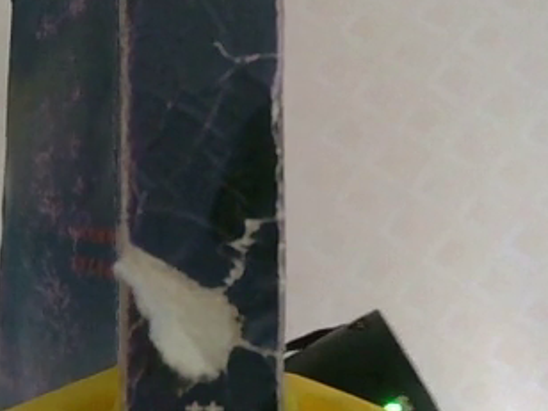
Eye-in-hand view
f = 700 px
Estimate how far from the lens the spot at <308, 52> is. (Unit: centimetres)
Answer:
66.9
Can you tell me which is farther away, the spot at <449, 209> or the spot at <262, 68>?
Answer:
spot at <449, 209>
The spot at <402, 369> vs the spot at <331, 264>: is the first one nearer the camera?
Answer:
yes
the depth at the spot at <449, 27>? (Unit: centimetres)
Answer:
66.0
